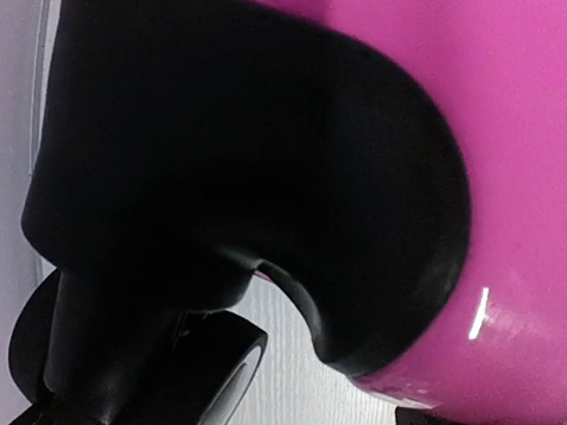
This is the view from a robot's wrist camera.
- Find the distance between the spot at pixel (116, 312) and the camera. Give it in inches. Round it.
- Roughly 2 inches.
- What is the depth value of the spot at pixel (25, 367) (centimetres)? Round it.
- Roughly 7 centimetres.
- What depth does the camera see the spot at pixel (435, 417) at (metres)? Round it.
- Roughly 0.08 metres.
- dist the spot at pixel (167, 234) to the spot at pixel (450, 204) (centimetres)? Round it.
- Roughly 4 centimetres.
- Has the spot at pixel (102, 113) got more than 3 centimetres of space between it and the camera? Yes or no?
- Yes.
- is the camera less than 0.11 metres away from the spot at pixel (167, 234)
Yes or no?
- Yes.
